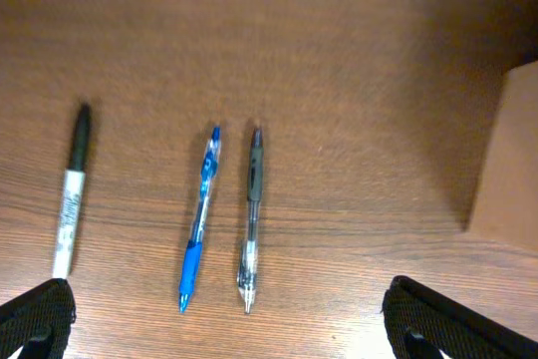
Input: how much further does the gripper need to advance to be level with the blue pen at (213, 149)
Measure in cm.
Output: 15.4
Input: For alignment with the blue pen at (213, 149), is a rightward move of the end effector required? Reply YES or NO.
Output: NO
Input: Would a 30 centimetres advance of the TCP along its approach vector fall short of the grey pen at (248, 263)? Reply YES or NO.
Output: NO
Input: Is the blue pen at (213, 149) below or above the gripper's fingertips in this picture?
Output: above
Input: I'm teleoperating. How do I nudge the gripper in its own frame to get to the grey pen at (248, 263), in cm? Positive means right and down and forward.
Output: (1.2, 9.3, 12.2)
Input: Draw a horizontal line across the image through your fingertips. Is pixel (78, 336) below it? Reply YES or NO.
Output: YES
